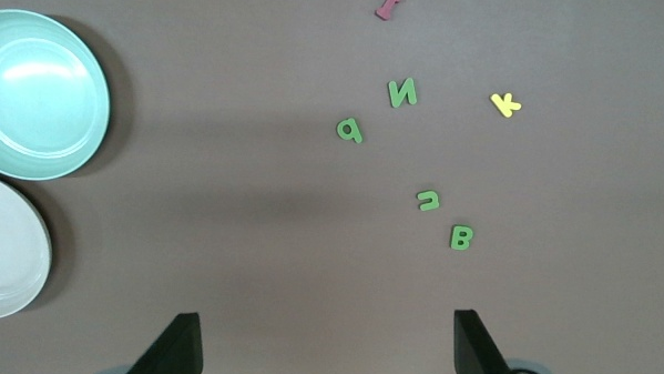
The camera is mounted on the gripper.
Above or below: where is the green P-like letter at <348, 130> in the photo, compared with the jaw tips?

In the photo, the green P-like letter at <348, 130> is above the jaw tips.

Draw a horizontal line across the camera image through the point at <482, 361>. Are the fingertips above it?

Yes.

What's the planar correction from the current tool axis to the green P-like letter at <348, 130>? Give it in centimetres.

To center the green P-like letter at <348, 130> on the tool axis, the gripper moves 0.4 centimetres right and 5.4 centimetres up.

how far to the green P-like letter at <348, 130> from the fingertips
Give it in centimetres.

Measured from the fingertips, the green P-like letter at <348, 130> is 37.5 centimetres away.

